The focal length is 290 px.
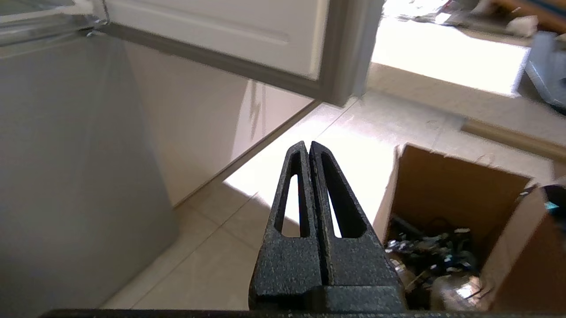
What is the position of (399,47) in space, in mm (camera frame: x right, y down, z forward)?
(165, -165, 406)

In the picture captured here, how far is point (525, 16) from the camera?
487mm

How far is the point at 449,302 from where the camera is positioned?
0.829 m

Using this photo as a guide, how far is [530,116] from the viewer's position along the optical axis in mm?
298

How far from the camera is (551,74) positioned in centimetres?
31.8

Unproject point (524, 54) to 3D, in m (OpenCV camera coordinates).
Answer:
(0.349, -0.156, 0.406)

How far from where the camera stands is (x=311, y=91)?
338 millimetres

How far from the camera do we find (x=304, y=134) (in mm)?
1551

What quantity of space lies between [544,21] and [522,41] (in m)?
0.078

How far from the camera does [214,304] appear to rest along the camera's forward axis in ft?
2.933

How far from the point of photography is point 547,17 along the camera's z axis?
473 mm

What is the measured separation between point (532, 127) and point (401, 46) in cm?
19.6

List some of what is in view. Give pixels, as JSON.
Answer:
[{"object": "open cardboard box", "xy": [442, 185]}, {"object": "tiled floor", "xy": [353, 133]}]
